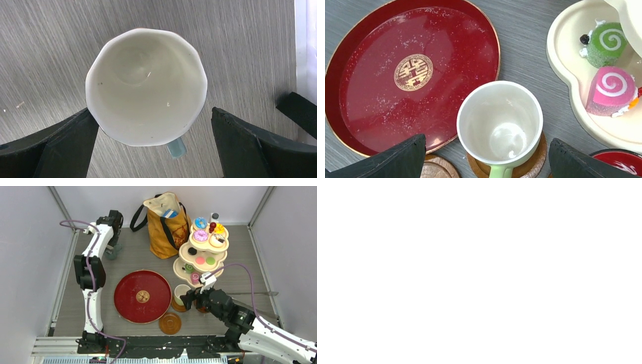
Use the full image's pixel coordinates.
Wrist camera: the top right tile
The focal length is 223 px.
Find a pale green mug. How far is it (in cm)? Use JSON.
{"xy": [500, 126], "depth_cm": 30.5}
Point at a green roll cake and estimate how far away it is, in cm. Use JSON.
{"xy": [604, 42], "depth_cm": 29.5}
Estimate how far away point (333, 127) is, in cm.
33.7
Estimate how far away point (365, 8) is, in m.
0.451
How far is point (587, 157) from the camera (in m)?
0.106
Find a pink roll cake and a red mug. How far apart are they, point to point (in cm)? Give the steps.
Pink roll cake: pixel (611, 90), depth ≈ 27.2 cm
Red mug: pixel (630, 164), depth ≈ 20.4 cm
Gap across the image ≈ 7.8 cm
Depth gap = 27.2 − 20.4 = 6.8 cm
Total distance = √(gap across the image² + depth gap²) = √(7.8² + 6.8²) = 10.3 cm
